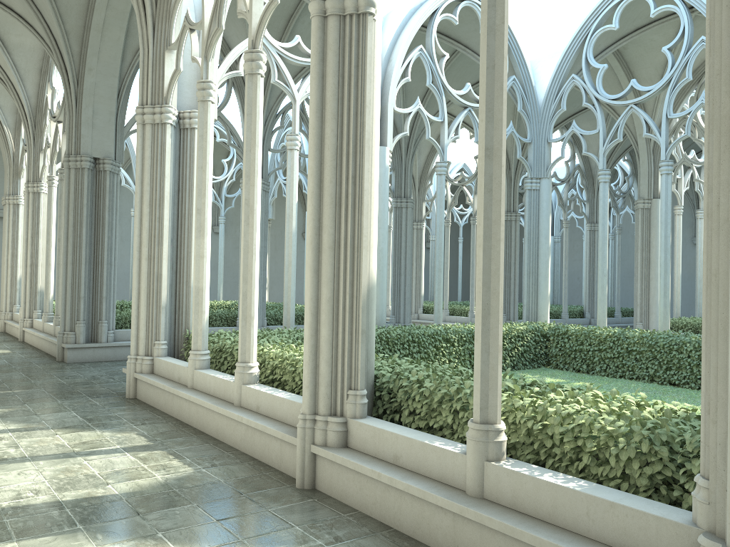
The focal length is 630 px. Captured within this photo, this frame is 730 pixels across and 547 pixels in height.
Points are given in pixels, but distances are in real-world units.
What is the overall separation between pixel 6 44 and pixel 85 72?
4.21m

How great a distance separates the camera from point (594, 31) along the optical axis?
42.5ft

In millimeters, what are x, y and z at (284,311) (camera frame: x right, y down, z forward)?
(-1310, 617, 10234)

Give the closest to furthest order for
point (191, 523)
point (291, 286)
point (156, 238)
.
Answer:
point (191, 523), point (156, 238), point (291, 286)

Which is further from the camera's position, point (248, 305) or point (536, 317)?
point (536, 317)

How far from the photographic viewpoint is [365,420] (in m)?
4.92

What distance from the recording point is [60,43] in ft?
39.7

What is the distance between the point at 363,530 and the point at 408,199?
546 inches

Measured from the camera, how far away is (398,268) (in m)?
17.6

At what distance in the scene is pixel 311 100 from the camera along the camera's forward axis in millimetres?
5140

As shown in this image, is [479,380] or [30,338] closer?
[479,380]

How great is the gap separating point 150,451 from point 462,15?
1138 centimetres

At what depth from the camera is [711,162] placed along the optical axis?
2.87 metres

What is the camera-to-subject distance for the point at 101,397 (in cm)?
877

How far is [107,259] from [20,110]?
20.7 ft

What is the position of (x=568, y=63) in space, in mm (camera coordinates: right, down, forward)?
(4313, -4464, 13398)

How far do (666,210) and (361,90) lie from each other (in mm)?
8657

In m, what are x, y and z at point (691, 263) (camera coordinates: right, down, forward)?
(14.65, -0.43, 28.34)

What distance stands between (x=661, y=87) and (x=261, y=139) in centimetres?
857

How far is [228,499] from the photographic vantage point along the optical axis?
15.6 feet

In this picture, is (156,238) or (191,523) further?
(156,238)

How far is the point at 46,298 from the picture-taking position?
49.1ft

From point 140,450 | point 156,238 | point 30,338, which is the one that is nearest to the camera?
point 140,450
